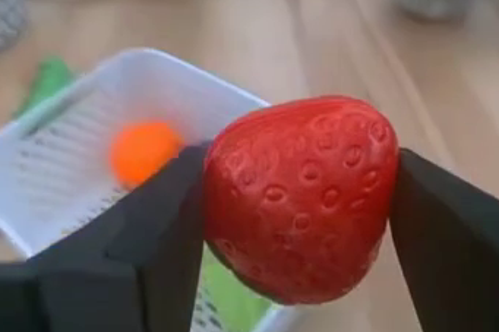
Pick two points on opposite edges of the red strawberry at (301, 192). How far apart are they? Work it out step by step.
Physical size ≈ 4.3 cm
Edges: (301, 100), (301, 303)
Apparent size = 303 − 100 = 203 px
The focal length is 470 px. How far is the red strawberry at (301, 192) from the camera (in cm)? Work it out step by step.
Distance from the camera = focal length × physical size ÷ apparent size = 470 × 4.3 ÷ 203 = 10.0 cm
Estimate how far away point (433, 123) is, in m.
0.388
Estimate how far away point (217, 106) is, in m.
0.318
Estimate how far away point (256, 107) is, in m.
0.295
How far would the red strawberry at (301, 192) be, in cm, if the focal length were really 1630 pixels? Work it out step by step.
Distance from the camera = focal length × physical size ÷ apparent size = 1630 × 4.3 ÷ 203 = 34.5 cm
